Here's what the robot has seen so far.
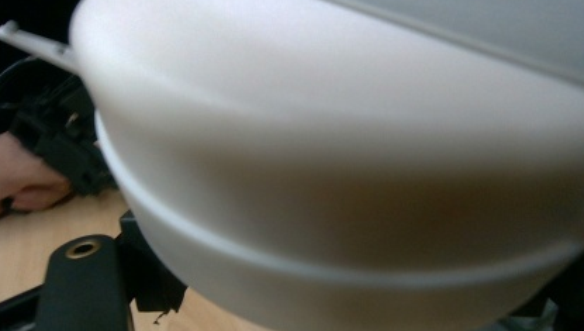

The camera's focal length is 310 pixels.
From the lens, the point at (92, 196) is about 12 in away.
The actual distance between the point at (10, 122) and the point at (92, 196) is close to 4 in.
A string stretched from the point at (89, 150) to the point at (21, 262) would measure 4 in.
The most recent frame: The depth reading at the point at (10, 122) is 9 in.
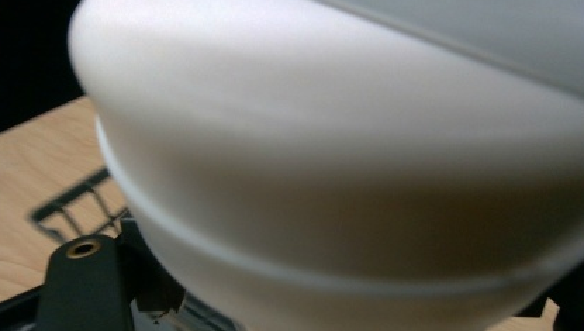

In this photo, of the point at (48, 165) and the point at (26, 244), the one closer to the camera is the point at (26, 244).
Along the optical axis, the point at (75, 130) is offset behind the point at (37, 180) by 3 in.
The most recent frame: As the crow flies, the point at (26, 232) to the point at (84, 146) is 6 in.
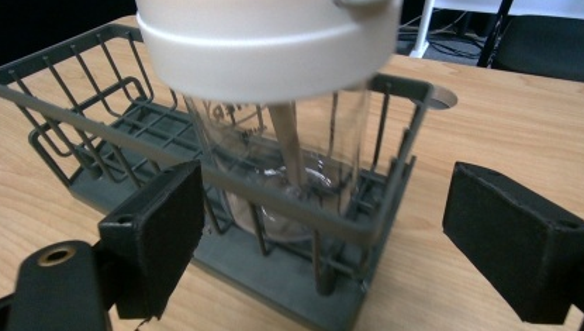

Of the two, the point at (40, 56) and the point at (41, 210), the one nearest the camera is the point at (40, 56).
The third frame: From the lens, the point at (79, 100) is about 14 in away.
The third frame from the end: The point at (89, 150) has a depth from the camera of 10 in.
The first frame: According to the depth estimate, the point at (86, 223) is 11 in from the camera.
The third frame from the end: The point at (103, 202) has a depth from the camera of 12 in.
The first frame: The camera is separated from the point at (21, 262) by 10 in.
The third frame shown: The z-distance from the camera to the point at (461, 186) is 3 in.
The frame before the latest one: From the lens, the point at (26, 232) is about 12 in away.
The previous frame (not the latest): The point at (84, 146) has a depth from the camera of 16 in.
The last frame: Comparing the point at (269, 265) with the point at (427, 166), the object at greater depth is the point at (427, 166).
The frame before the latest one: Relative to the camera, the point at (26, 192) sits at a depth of 14 in.
